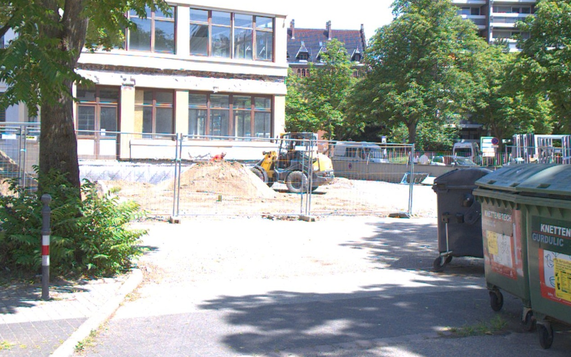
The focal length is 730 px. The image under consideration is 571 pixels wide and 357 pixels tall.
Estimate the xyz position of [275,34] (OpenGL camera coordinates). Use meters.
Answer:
(-0.54, 7.64, -40.22)

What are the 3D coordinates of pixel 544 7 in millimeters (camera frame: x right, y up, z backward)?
(13729, 8626, -38650)

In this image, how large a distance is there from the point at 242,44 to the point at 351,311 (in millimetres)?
38419

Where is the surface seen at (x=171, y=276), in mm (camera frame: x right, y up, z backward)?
(-1467, -1200, -9409)

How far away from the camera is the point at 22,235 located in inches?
334

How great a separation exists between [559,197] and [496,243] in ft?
5.79

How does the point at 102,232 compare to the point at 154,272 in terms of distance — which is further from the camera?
the point at 154,272

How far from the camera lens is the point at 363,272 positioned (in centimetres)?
1021

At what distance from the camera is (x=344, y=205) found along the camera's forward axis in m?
24.8

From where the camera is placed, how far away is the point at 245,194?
1090 inches

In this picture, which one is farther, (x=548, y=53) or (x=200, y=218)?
(x=548, y=53)

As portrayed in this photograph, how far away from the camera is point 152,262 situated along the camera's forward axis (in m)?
10.5

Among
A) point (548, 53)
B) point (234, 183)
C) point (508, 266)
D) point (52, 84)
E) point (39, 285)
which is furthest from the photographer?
point (548, 53)

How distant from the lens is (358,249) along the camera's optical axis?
12.9 metres

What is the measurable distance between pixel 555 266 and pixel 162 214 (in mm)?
14086

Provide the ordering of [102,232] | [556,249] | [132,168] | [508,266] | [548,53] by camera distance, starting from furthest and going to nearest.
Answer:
[548,53] → [132,168] → [102,232] → [508,266] → [556,249]

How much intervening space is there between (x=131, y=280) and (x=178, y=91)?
96.8ft

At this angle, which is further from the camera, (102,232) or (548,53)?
(548,53)

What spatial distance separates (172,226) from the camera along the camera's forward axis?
647 inches

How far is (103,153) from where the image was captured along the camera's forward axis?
35798 millimetres

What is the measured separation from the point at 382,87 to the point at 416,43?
476 cm

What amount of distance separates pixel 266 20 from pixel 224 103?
224 inches

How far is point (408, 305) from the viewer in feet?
25.6
